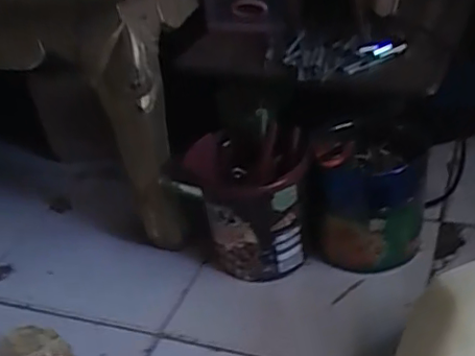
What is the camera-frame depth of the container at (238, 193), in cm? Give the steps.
Opposite edges: (272, 122), (271, 280)
Physical size parallel to the image plane ~ 20.9 cm
Size in the image = sqrt((272 - 271)**2 + (280 - 122)**2) = 158 px
Focal length ~ 630 px
Distance = focal length * physical size / size in the image = 630 * 20.9 / 158 = 83.3 cm
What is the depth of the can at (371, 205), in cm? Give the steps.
Opposite edges: (371, 119), (370, 272)
Physical size parallel to the image plane ~ 20.3 cm
Size in the image = sqrt((371 - 370)**2 + (272 - 119)**2) = 153 px
Distance = focal length * physical size / size in the image = 630 * 20.3 / 153 = 83.6 cm
